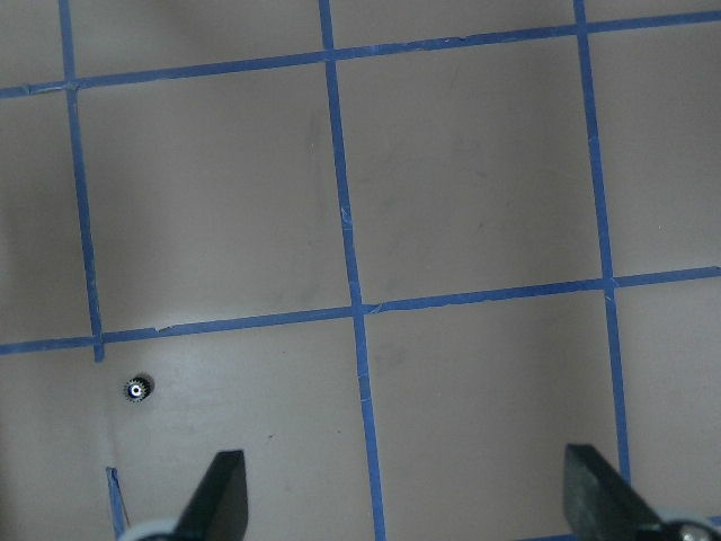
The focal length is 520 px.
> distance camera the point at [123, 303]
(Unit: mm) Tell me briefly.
Looks like 491 mm.
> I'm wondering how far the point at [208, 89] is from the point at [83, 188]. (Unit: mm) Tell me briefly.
149 mm
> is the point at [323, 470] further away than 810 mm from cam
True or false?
false
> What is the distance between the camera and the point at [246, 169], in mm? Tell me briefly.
Depth: 489 mm.
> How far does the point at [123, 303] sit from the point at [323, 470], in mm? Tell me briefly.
Roughly 246 mm.
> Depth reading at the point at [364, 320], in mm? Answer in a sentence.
The point at [364, 320] sits about 493 mm away.
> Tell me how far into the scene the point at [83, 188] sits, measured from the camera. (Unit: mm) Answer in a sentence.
The camera is 489 mm from the point at [83, 188].
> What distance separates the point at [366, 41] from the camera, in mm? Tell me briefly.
Roughly 487 mm from the viewpoint.
